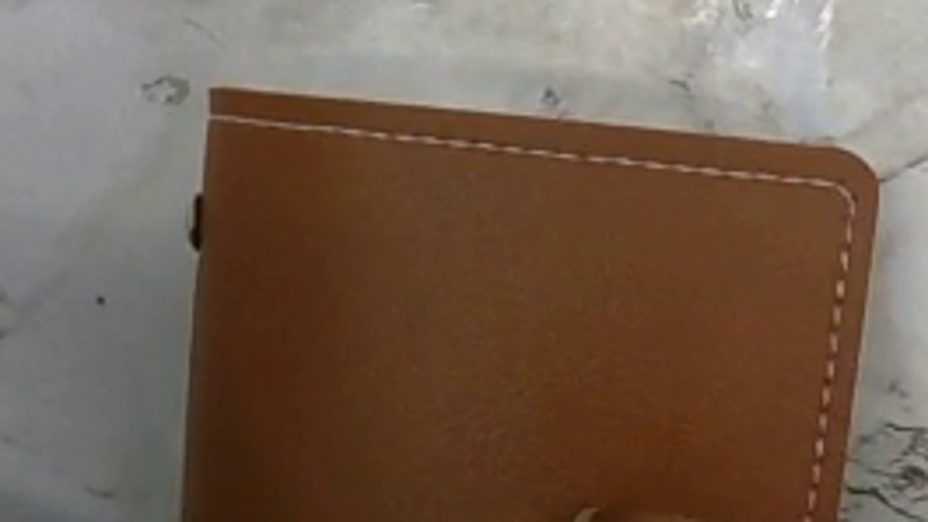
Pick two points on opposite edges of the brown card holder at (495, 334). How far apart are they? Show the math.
Physical span ≈ 7.7 cm
Edges: (186, 449), (843, 484)
Span in pixels = √((843 − 186)² + (484 − 449)²) = 658 px
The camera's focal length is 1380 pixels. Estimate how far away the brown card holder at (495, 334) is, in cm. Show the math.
Distance from the camera = focal length × physical span ÷ span in pixels = 1380 × 7.7 ÷ 658 = 16.1 cm
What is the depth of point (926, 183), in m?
0.16
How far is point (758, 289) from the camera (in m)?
0.15
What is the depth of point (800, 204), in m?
0.15
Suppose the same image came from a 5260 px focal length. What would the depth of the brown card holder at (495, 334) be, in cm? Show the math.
Distance from the camera = focal length × physical span ÷ span in pixels = 5260 × 7.7 ÷ 658 = 61.6 cm
